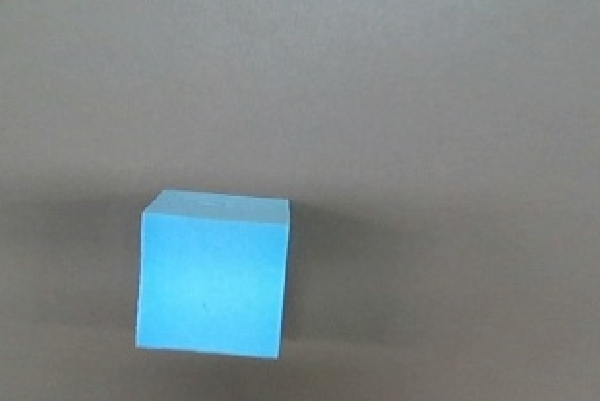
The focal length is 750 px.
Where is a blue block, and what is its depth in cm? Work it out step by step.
Position in the image: (217, 274)
Endpoints: (140, 267), (287, 280)
Span in the image = √((287 - 140)² + (280 - 267)²) = 148 px
Real span ≈ 6.0 cm
Distance = focal length × real span / span in the image = 750 × 6.0 / 148 = 30.4 cm
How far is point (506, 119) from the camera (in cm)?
35.8
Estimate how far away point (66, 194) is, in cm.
36.5
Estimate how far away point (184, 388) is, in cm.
39.7
